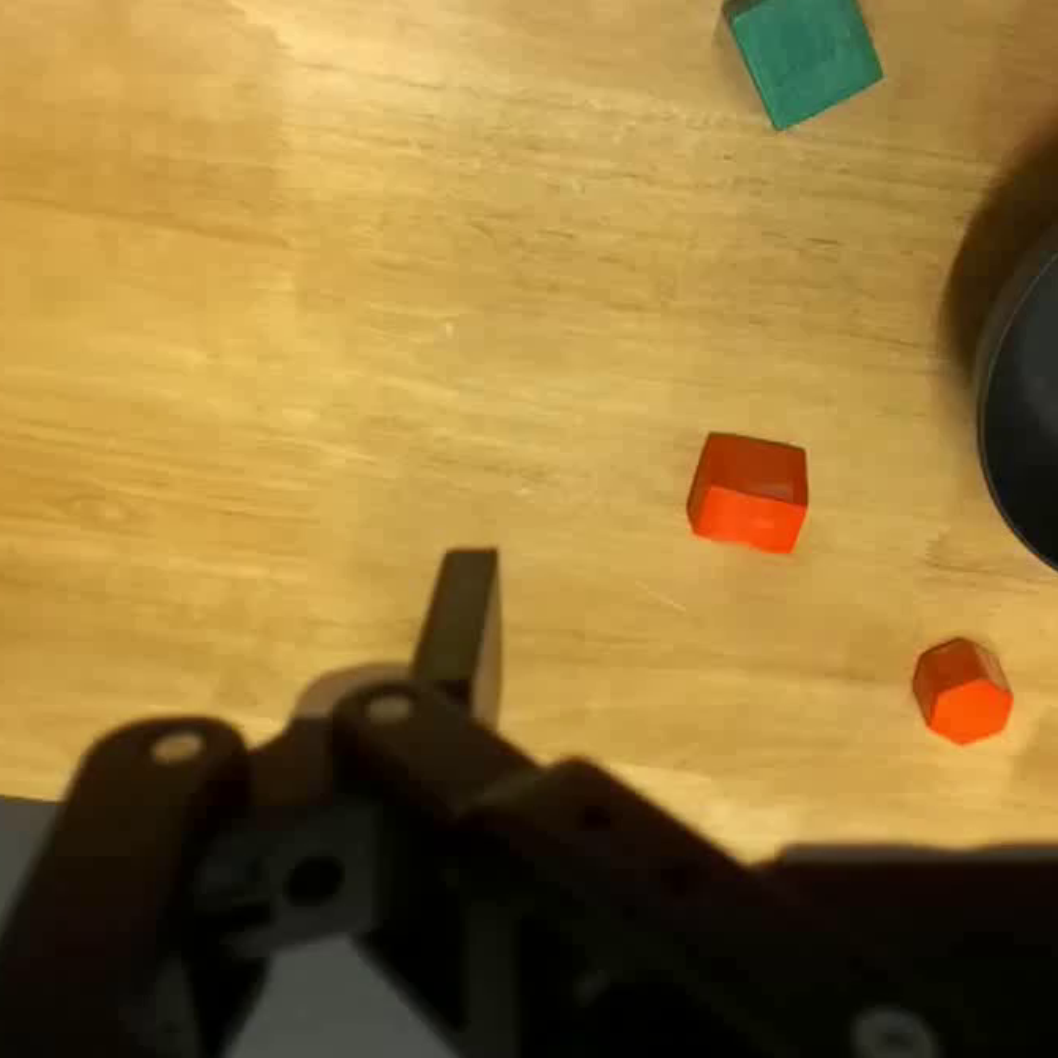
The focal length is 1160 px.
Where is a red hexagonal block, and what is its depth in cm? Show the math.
Location: (961, 692)
Opposite edges: (943, 640), (979, 741)
Span in pixels = √((979 - 943)² + (741 - 640)²) = 107 px
True span ≈ 4.7 cm
Depth = focal length × true span / span in pixels = 1160 × 4.7 / 107 = 51.0 cm
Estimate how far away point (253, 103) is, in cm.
39.8
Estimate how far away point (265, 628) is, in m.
0.513
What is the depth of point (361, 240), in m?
0.423
